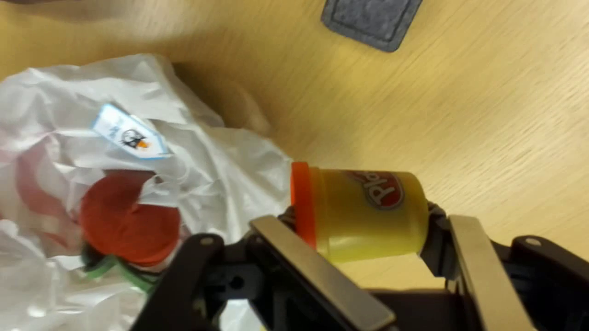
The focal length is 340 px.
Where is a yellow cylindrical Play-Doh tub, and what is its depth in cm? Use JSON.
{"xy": [368, 213], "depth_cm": 13.0}
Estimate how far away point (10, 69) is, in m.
0.307
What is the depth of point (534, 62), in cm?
21.9
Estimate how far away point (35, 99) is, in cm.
24.8
